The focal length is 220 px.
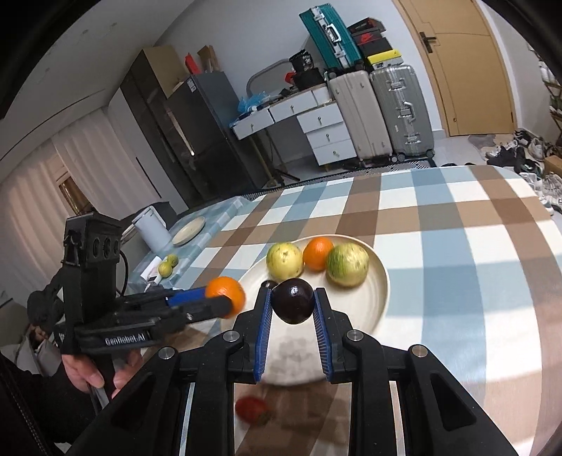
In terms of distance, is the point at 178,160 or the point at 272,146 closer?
the point at 272,146

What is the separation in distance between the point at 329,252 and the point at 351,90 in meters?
1.526

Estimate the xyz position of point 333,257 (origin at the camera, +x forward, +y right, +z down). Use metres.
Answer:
(0.221, 0.044, 0.016)

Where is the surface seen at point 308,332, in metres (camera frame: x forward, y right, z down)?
(0.210, 0.019, 0.093)

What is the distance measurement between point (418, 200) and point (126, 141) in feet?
12.300

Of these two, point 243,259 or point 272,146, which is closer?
point 243,259

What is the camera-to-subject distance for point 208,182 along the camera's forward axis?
7.874ft

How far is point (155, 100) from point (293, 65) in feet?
5.609

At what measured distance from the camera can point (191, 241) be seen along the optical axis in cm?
85.7

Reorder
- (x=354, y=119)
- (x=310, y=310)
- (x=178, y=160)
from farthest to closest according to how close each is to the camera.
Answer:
(x=178, y=160) → (x=354, y=119) → (x=310, y=310)

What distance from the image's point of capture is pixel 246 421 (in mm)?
138

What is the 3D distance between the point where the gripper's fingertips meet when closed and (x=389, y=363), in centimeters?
7.4

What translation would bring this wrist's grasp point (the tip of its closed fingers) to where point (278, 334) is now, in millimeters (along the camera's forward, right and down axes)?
(94, -15, 65)

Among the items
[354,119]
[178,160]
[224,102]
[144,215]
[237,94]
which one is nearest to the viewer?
[144,215]

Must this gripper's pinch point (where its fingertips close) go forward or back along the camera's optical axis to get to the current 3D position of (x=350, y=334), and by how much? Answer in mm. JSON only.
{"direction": "back", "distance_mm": 51}

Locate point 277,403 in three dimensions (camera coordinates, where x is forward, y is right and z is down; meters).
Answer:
(0.160, -0.013, 0.149)

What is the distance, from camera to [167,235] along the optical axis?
3.457ft

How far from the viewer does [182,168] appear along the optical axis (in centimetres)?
240.2

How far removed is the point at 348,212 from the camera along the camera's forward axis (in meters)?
0.358

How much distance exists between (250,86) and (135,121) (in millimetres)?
1754

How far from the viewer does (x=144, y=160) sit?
2.499 metres

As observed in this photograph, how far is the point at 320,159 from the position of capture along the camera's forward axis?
173.0 cm

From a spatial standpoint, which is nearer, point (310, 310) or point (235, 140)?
point (310, 310)

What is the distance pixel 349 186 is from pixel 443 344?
363 millimetres

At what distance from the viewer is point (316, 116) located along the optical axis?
1467mm

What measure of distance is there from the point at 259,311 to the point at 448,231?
0.846 feet

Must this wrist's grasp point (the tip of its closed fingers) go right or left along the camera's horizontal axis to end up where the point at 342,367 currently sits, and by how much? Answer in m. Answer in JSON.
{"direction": "right", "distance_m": 0.018}
